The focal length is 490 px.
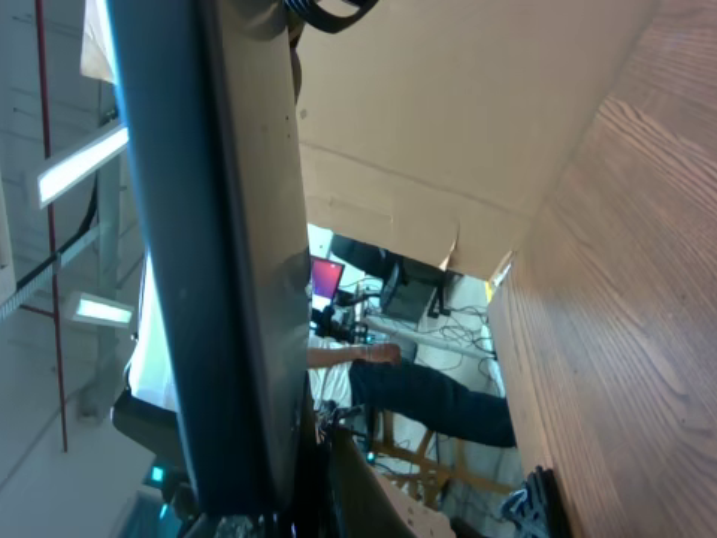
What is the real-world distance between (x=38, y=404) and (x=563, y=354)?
515.0cm

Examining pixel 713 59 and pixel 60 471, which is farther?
pixel 60 471

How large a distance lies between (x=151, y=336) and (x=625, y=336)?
1.622 feet

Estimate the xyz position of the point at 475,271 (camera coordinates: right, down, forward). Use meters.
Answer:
(0.222, 0.004, 0.954)

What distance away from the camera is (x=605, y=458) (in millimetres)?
521

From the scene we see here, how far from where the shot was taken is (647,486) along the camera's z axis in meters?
0.459

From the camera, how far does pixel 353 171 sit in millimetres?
889

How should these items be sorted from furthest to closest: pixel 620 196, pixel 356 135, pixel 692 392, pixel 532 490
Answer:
pixel 356 135 → pixel 620 196 → pixel 532 490 → pixel 692 392

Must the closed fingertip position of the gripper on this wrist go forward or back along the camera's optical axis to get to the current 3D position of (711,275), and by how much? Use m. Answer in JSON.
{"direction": "forward", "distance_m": 0.371}

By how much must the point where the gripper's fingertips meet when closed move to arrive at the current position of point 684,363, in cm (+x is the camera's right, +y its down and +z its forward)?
(30.1, 5.1, 36.7)

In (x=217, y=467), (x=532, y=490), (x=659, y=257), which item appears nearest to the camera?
(x=217, y=467)

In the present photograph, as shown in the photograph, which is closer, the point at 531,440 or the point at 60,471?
the point at 531,440

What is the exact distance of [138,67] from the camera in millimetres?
47

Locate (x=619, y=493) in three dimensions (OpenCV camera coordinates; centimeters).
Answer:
(24.9, 21.6, 48.8)

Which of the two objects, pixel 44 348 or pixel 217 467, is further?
pixel 44 348

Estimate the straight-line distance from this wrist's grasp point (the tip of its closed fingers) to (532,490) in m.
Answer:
0.601

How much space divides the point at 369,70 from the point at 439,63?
0.113 meters

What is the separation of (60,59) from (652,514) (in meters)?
4.185

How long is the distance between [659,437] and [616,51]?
22.27 inches

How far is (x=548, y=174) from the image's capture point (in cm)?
85.0

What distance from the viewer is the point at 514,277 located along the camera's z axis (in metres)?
0.888

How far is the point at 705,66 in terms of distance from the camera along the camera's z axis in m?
0.565

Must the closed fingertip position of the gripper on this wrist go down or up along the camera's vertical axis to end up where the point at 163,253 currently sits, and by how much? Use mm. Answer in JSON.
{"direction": "up", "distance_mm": 36}

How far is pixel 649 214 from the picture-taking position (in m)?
0.580

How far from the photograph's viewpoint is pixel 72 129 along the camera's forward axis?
12.115 feet

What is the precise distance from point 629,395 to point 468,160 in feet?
1.553

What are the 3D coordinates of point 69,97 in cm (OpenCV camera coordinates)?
(-225.6, -133.8, 356.7)
